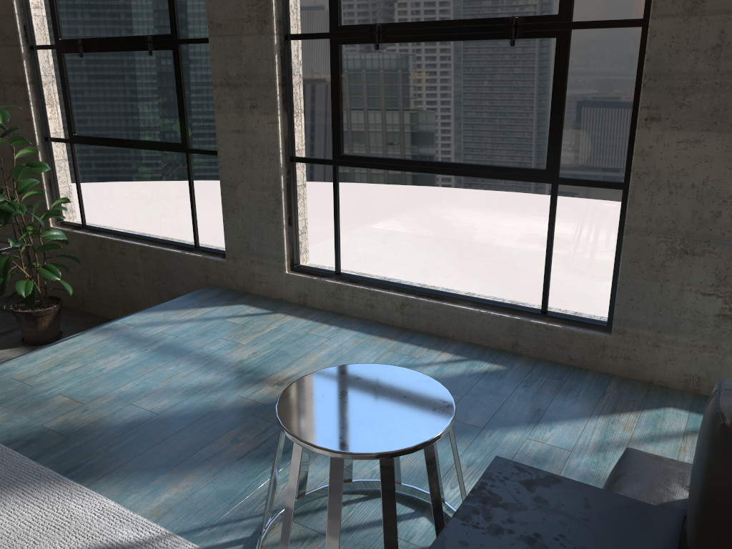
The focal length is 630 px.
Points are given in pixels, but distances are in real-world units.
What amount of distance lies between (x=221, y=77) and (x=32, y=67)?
72.1 inches

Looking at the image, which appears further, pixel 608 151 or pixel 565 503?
pixel 608 151

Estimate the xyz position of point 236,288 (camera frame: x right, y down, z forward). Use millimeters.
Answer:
(-787, 85, 3865)

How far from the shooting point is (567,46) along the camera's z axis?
256 cm

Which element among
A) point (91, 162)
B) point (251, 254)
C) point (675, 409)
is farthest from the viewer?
point (91, 162)

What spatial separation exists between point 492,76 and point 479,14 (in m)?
0.27

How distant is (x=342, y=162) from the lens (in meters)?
3.29

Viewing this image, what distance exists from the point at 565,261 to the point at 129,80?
114 inches

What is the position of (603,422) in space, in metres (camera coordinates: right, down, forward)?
(0.90, 0.56, 2.39)

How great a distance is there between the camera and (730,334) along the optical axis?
247 centimetres

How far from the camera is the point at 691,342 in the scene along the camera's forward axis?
256 centimetres

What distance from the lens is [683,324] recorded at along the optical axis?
2.56 m

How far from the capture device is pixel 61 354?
9.86 ft

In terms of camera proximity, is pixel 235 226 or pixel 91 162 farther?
pixel 91 162

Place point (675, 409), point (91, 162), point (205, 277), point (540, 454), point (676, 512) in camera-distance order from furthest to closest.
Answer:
point (91, 162), point (205, 277), point (675, 409), point (540, 454), point (676, 512)

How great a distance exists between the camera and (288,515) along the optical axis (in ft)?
4.87

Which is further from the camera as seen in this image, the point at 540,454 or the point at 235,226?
the point at 235,226

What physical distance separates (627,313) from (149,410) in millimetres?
1994

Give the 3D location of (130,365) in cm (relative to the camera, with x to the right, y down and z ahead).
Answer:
(-107, 41, 288)

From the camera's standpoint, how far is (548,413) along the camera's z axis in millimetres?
2455

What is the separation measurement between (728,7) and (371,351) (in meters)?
1.96

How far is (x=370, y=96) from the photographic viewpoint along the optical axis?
3.11 metres

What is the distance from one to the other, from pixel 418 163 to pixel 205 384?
142cm
